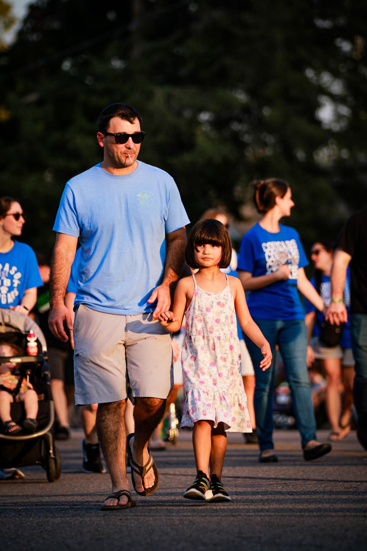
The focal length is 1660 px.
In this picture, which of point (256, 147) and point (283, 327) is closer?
point (283, 327)

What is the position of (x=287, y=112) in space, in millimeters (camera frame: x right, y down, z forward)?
(2840, -4450, 45406)

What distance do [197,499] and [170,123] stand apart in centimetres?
3481

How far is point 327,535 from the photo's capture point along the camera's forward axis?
289 inches

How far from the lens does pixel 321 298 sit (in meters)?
21.0

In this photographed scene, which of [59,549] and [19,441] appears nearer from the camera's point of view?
[59,549]

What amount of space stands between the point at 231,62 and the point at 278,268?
31394 mm

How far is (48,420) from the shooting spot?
1277 centimetres

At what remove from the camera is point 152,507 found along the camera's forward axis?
372 inches

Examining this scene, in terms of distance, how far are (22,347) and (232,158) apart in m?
31.0

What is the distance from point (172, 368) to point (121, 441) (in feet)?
2.11

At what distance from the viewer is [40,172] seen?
4694 cm

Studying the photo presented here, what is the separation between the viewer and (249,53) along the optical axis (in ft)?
149

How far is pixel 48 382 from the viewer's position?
13062mm

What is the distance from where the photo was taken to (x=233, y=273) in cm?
1731

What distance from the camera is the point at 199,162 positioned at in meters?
43.3

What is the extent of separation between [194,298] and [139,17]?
40868 millimetres

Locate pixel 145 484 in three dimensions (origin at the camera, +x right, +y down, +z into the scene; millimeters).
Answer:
(-225, 1233, 9828)

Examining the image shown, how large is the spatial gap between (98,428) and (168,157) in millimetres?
35623

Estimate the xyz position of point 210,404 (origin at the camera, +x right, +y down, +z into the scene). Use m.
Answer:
(0.15, 0.74, 9.52)

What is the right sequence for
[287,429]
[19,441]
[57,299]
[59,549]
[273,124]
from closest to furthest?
[59,549] → [57,299] → [19,441] → [287,429] → [273,124]

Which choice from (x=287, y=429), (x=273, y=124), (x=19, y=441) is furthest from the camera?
(x=273, y=124)

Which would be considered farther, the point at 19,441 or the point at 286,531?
the point at 19,441
